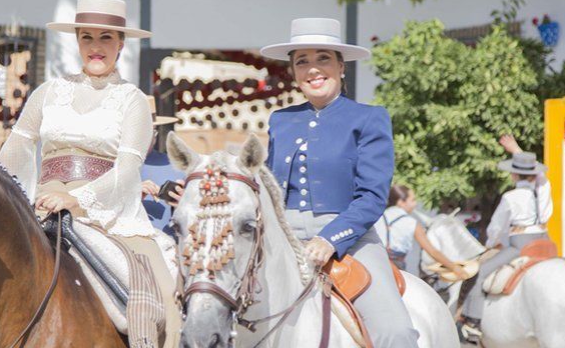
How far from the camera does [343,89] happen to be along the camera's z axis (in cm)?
517

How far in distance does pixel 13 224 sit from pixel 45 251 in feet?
1.02

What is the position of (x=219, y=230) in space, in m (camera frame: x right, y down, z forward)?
(-0.21, 0.19, 3.69)

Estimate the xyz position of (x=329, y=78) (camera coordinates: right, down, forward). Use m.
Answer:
(0.20, -0.42, 4.88)

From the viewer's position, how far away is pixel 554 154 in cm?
973

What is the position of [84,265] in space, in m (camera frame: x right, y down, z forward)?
(-0.92, 0.43, 5.18)

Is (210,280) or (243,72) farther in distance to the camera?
(243,72)

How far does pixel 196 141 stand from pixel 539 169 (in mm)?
7451

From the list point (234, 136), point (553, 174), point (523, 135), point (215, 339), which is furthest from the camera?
point (234, 136)

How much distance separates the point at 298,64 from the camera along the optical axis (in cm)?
491

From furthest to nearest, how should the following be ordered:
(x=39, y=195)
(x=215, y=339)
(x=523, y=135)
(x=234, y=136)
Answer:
(x=234, y=136), (x=523, y=135), (x=39, y=195), (x=215, y=339)

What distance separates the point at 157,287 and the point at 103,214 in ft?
1.55

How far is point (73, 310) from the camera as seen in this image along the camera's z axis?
4853 millimetres

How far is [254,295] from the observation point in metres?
3.84

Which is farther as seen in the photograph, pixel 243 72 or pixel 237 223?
pixel 243 72

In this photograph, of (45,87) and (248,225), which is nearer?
(248,225)

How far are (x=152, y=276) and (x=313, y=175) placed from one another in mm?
1032

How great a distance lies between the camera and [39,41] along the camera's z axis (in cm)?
1490

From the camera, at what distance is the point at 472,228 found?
15103mm

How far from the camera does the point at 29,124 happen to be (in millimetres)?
5671

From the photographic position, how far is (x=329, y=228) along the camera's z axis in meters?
4.46

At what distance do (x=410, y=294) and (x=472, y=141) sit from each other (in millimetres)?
8404

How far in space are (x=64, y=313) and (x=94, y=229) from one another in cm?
63
